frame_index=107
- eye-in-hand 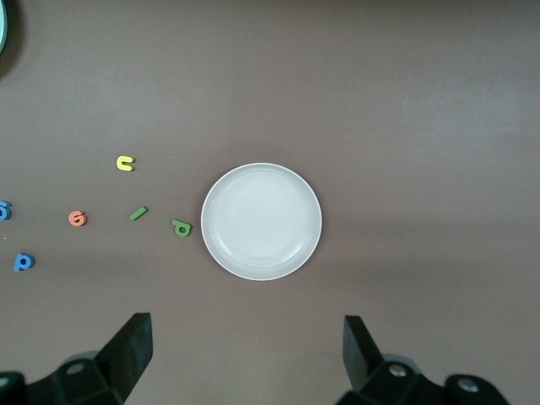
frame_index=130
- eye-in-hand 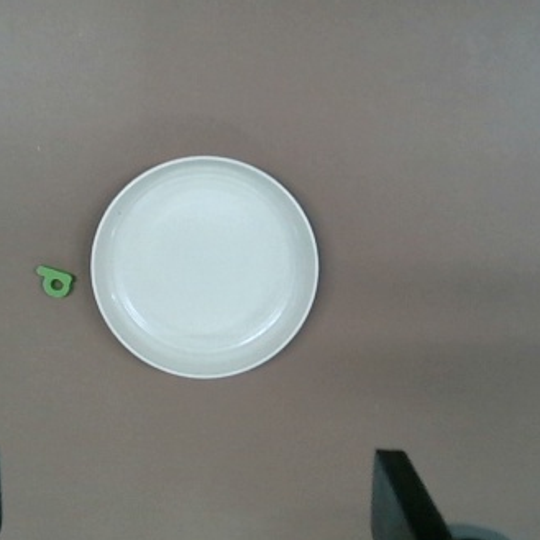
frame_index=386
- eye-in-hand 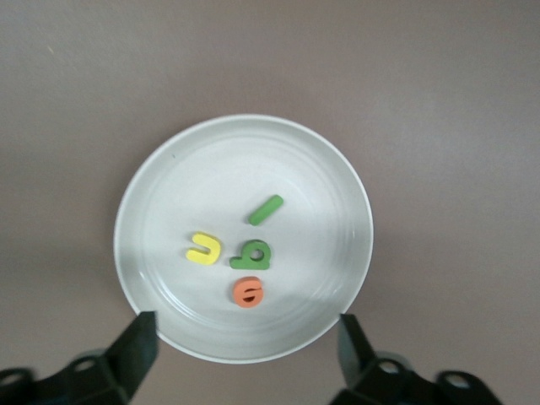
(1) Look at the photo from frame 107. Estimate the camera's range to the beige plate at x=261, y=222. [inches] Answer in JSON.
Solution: {"result_in": 22.0}
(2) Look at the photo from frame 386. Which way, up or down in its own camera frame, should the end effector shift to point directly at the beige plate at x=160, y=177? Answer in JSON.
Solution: {"result": "up"}
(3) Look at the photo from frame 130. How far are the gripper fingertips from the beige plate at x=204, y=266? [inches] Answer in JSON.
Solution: {"result_in": 16.3}
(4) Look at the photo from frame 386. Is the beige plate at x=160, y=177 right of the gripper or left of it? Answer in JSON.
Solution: {"result": "left"}
